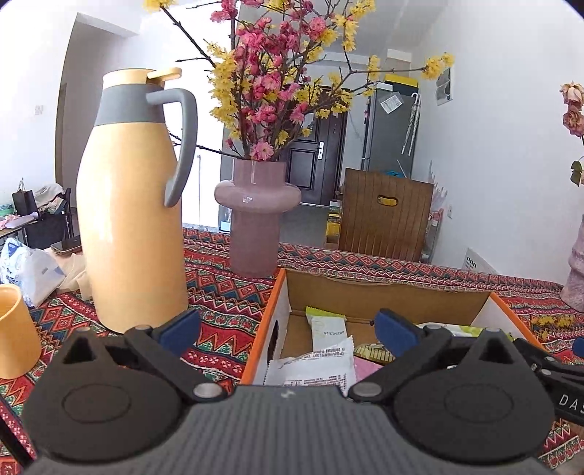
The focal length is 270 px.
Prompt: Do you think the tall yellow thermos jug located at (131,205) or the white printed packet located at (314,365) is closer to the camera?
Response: The white printed packet is nearer.

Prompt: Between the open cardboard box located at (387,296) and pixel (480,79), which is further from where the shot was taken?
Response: It's pixel (480,79).

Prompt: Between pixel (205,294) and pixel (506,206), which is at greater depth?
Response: The farther one is pixel (506,206).

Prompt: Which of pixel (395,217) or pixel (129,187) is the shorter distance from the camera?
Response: pixel (129,187)

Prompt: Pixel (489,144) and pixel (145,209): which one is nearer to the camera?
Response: Pixel (145,209), I think.

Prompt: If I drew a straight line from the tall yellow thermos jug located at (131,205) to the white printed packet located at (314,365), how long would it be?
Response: 22.8cm

